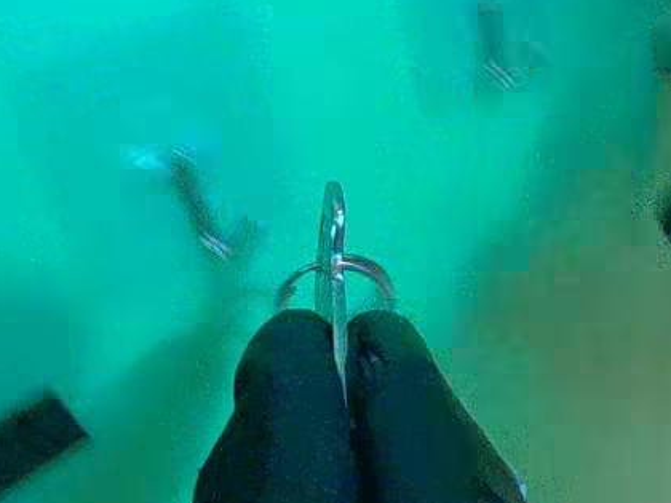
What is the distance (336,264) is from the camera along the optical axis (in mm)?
107

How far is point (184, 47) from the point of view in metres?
0.12

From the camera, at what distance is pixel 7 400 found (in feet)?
0.39

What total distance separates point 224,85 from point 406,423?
0.278ft

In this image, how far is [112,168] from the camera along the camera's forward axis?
12.0cm

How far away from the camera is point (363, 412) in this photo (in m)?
0.07

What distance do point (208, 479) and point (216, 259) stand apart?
2.93 inches

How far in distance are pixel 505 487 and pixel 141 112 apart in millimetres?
92

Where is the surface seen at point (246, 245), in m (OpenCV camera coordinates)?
(-0.019, -0.001, 0.140)

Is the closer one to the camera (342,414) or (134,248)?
(342,414)

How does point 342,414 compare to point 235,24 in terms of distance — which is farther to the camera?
point 235,24

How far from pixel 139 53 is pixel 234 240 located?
41 millimetres

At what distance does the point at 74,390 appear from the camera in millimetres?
125

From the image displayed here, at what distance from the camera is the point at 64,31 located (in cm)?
11.1

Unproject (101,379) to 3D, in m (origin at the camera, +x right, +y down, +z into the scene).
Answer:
(-0.048, 0.026, 0.128)

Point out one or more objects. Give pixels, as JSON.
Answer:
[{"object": "ring", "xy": [334, 269]}]

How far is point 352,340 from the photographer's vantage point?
0.287ft

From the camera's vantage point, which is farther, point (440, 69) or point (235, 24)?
point (440, 69)
